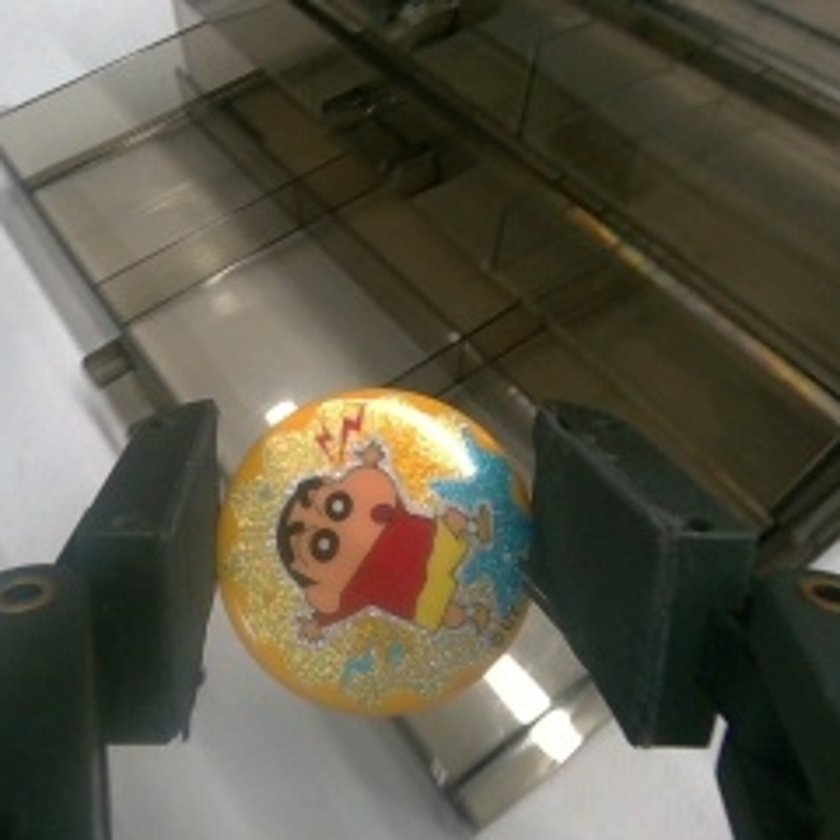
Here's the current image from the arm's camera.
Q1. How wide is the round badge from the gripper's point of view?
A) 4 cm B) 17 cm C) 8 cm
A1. A) 4 cm

